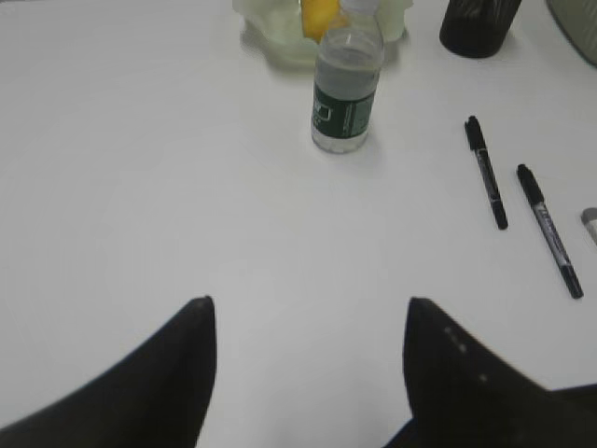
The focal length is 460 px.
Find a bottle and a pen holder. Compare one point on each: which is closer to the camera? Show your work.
Bottle: at (349, 63), depth ≈ 38.3 cm
Pen holder: at (476, 25), depth ≈ 53.9 cm
Compare the depths: 38.3 < 53.9
Answer: bottle
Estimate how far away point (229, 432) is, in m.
0.32
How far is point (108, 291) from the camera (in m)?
0.38
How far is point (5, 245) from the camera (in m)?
0.40
